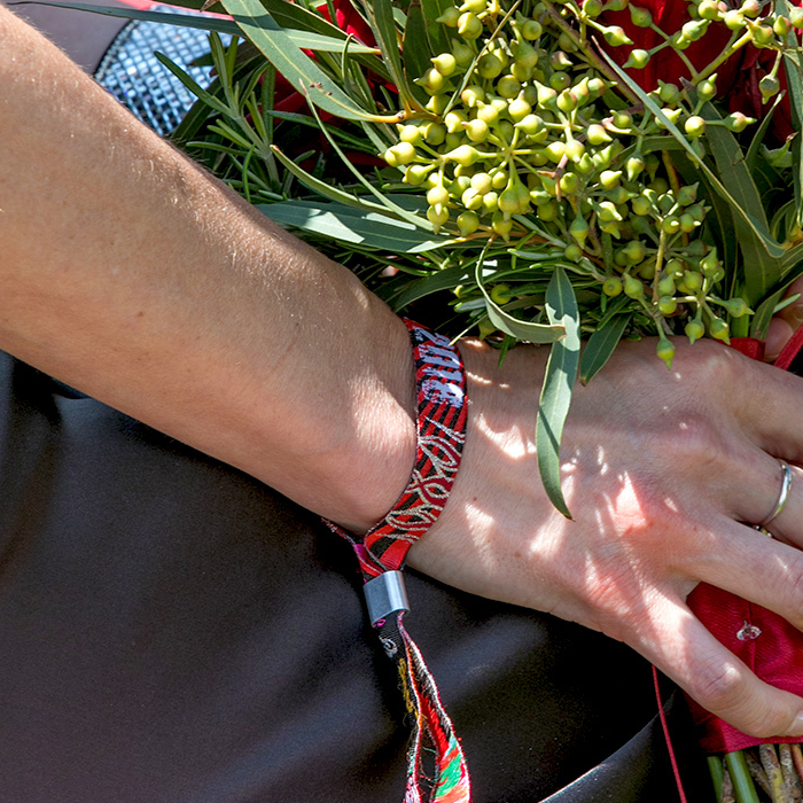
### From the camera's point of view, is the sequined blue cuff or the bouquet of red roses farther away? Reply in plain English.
the sequined blue cuff

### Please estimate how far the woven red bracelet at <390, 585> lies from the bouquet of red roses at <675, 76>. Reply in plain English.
Just about 14.9 centimetres.

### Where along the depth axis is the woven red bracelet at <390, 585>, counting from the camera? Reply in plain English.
About 58.5 centimetres.

